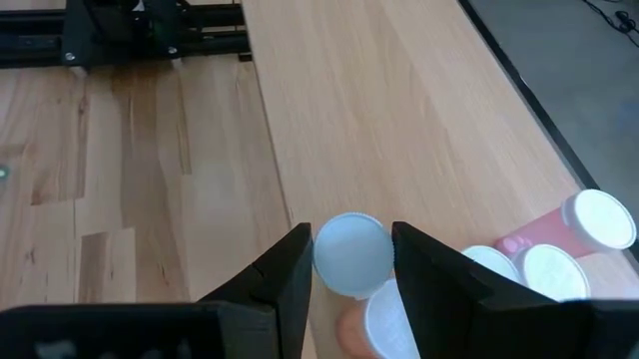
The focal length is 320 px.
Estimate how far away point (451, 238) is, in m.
0.18
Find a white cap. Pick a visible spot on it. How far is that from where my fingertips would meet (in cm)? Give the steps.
Where the fingertips would meet: pixel (357, 234), depth ≈ 10.9 cm
White cap: pixel (353, 253), depth ≈ 10.1 cm
Forward = object depth − fingertip depth = 10.1 − 10.9 = -0.8 cm
Right of the fingertips ≈ -0.2 cm
Down from the fingertips ≈ 0.5 cm
Distance = √(forward² + right² + down²) = √((-0.8)² + (-0.2)² + 0.5²) = 1.0 cm
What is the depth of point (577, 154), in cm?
159.2
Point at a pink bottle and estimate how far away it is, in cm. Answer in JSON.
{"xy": [589, 227], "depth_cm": 12.9}
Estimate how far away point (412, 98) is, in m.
0.23
